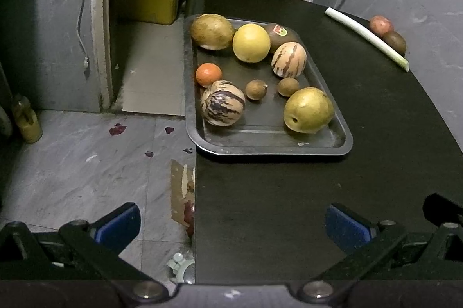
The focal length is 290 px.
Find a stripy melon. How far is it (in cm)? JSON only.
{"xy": [223, 102], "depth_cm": 30.0}
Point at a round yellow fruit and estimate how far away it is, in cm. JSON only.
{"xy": [251, 42], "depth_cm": 40.0}
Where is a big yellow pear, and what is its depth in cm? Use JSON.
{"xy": [307, 110], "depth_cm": 32.0}
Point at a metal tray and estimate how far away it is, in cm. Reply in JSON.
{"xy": [341, 133], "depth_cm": 35.9}
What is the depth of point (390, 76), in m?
0.529
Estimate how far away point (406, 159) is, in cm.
37.4
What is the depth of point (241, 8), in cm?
56.6
